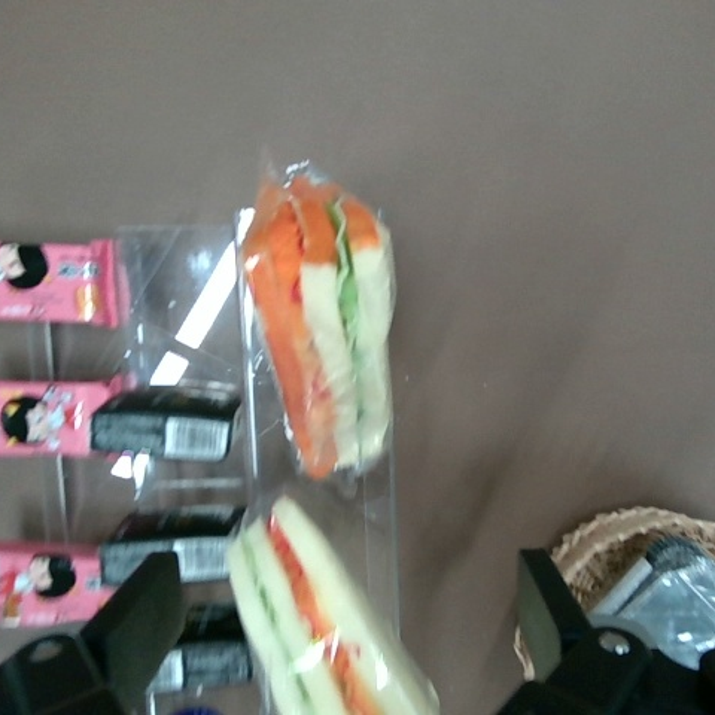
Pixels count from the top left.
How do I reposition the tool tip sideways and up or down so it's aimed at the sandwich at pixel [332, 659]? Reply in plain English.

1.7cm to the left and 9.3cm down.

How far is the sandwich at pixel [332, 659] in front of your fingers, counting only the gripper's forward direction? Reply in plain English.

Something like 8.9cm.

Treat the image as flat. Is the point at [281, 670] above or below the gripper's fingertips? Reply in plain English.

The point at [281, 670] appears below the gripper's fingertips in the image.

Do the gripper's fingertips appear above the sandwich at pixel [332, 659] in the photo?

Yes.

